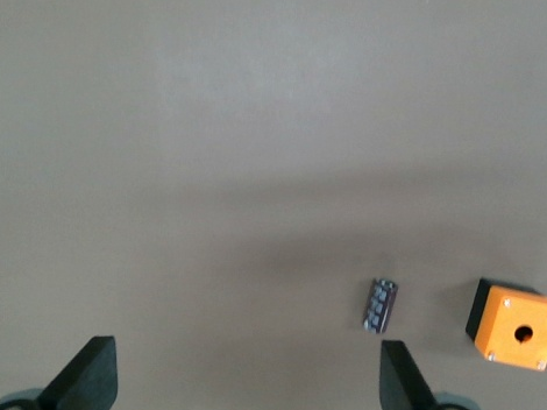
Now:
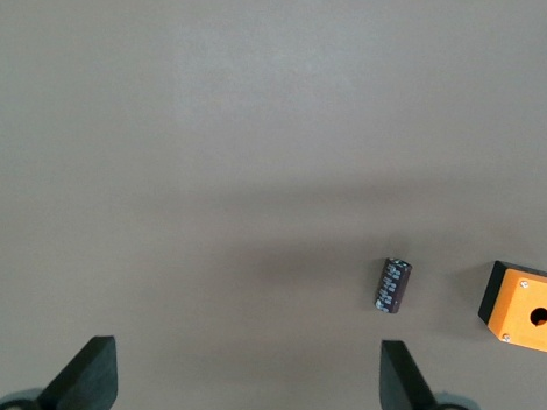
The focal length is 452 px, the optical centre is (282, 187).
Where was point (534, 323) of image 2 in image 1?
[519, 340]
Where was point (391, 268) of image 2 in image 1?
[377, 289]
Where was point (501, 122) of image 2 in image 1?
[482, 143]
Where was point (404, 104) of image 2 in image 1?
[387, 127]
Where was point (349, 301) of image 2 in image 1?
[338, 320]
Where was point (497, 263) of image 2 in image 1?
[482, 281]
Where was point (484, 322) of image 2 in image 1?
[471, 339]
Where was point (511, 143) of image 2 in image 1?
[493, 164]
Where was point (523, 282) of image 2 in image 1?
[506, 300]
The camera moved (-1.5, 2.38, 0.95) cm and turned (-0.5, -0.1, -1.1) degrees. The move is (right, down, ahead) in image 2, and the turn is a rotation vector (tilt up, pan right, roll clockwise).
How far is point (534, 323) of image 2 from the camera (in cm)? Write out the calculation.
In image 1: (519, 340)
Lens distortion: small
With the camera's turn undone = (519, 340) rotated by (0.5, 0.1, 1.1) degrees = (516, 340)
Shift in x = 516 - 534 = -18 px
Pixels from centre = 516 - 282 = 234 px
Depth = (focal length * move right - pixels from centre * move ahead) / shift = (452 * (-1.5) - 234 * 0.95) / (-18) = (-678 - 222.3) / (-18) = -900.3 / (-18) = 50.0 cm
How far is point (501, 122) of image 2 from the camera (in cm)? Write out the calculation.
In image 1: (482, 143)
Lens distortion: small
With the camera's turn undone = (482, 143) rotated by (0.5, 0.1, 1.1) degrees = (484, 143)
Shift in y = 143 - 122 = 21 px
Pixels from centre = 143 - 187 = -44 px
Depth = (focal length * move down - pixels from centre * move ahead) / shift = (452 * 2.38 - (-44) * 0.95) / 21 = (1075.76 - (-41.8)) / 21 = 1117.56 / 21 = 53.2 cm
